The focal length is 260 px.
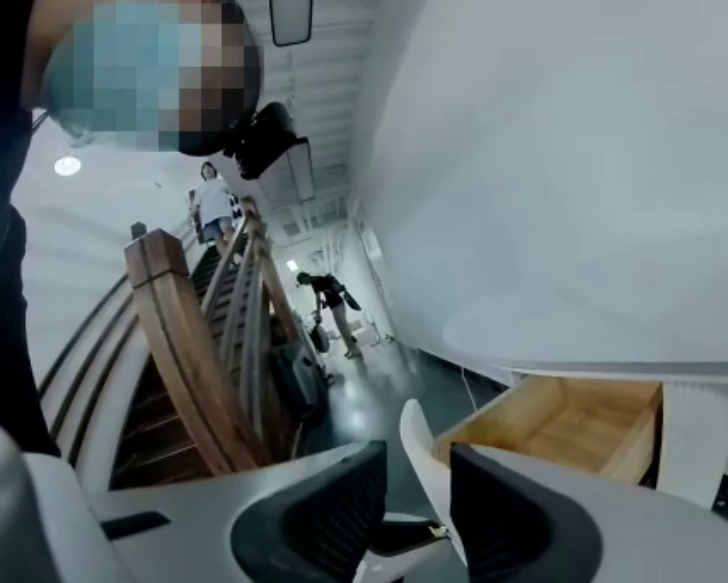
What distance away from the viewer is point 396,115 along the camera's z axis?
5.127 feet

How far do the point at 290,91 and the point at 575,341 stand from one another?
2531 millimetres

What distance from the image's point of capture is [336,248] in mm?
4993

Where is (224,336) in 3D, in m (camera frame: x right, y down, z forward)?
(-0.696, 0.210, 1.228)

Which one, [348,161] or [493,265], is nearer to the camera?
[493,265]

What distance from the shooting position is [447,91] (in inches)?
39.58

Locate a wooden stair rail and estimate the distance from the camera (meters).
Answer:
(193,338), 0.790 meters

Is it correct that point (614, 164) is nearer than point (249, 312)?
Yes

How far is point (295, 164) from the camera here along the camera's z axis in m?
2.47

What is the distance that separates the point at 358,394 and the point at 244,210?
2399 millimetres

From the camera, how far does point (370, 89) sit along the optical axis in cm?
180.1

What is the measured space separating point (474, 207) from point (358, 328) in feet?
12.92

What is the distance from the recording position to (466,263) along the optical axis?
1378 mm

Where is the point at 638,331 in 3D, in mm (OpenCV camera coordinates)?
(227, 29, 140)

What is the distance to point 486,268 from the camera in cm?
120.5

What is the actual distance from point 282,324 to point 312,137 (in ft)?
6.77

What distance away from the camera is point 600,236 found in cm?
55.3

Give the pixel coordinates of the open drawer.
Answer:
[577,425]

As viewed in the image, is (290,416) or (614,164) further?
(290,416)
